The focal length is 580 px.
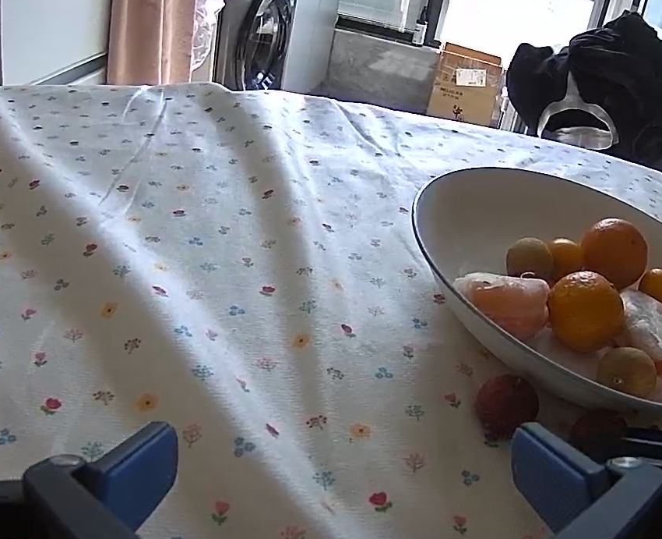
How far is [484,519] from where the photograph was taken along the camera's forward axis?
18.2cm

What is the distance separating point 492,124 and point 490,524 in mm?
2381

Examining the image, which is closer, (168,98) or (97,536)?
(97,536)

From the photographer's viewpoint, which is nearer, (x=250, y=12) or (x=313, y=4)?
(x=250, y=12)

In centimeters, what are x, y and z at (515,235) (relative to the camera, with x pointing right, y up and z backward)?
(10.8, 2.1, -32.9)

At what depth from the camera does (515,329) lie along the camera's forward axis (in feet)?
0.75

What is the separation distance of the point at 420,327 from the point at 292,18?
2040mm

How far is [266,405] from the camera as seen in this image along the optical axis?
210 mm

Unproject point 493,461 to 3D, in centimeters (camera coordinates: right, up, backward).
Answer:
(6.1, -7.2, -20.4)

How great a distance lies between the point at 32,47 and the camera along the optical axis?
85.2 cm

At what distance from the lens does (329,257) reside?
29.5 cm

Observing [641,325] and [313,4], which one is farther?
[313,4]

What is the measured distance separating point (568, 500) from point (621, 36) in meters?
1.32

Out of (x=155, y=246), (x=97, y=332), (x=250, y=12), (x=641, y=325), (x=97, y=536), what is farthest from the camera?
(x=250, y=12)

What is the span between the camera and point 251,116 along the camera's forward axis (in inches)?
16.49

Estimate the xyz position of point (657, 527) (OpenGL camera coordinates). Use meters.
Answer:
(0.052, -0.040, -0.074)

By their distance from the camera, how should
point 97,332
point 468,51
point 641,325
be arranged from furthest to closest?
point 468,51 → point 641,325 → point 97,332

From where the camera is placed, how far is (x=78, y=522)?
7.0cm

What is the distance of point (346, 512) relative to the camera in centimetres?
17.7

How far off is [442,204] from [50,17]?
35.26 inches

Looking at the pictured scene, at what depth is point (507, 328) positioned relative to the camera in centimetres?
22.9

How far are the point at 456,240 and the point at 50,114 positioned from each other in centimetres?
32.7

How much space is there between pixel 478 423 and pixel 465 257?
10.3 cm
